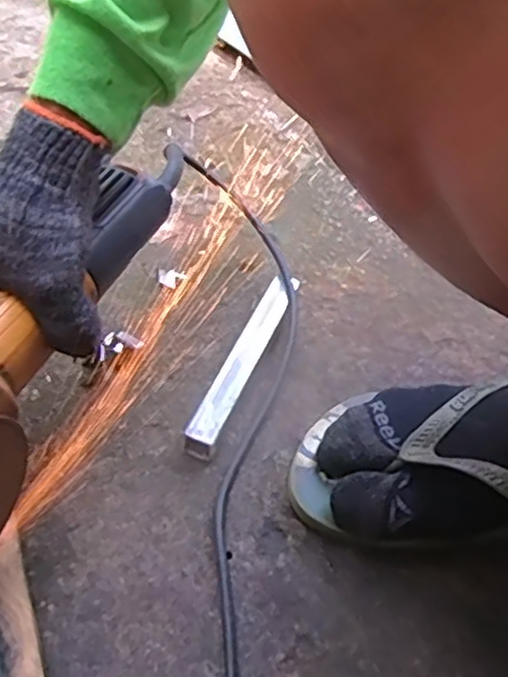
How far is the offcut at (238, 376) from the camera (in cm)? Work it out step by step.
Edge pixels: (280, 279), (191, 456)
Physical span: about 14.0 cm
Span in the image = sqrt((280 - 191)^2 + (456 - 279)^2) = 198 px
Focal length: about 650 px
Depth = focal length * physical span / span in the image = 650 * 14.0 / 198 = 46.0 cm
